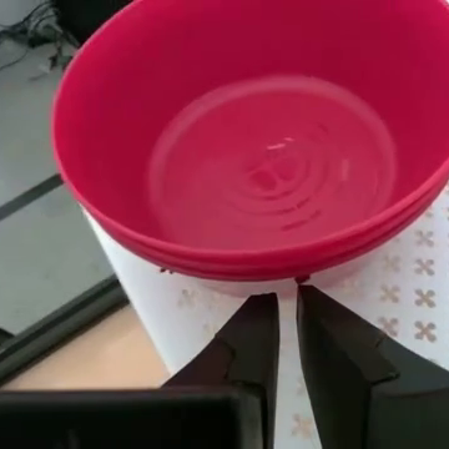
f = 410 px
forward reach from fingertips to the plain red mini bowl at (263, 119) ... 56mm
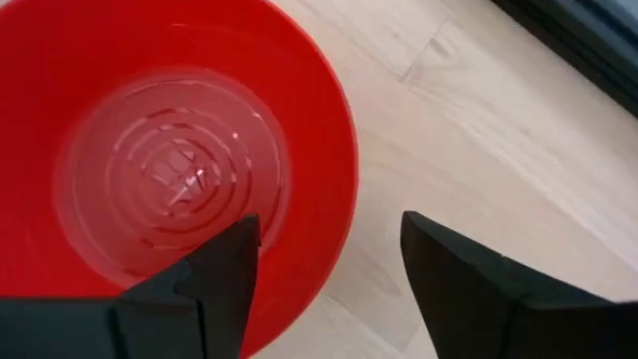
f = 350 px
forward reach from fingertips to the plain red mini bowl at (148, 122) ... 44mm
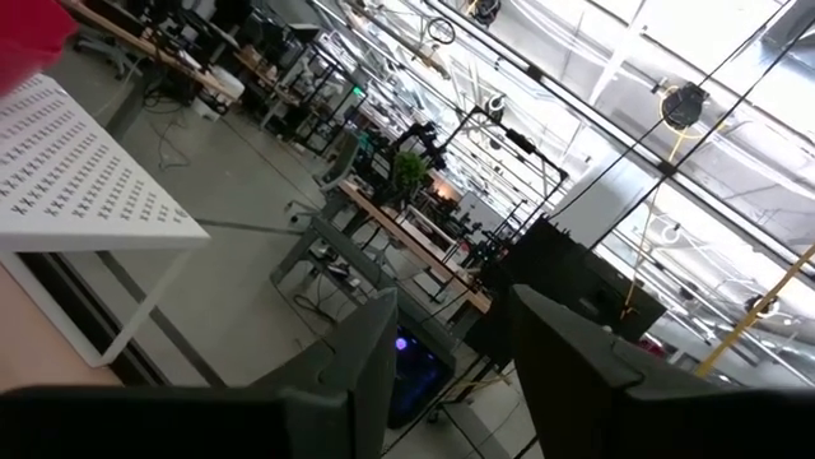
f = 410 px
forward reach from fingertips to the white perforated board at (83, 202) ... 158mm
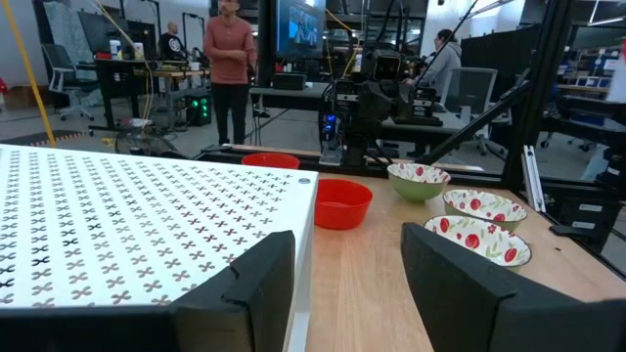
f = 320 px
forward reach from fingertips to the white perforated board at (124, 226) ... 59mm
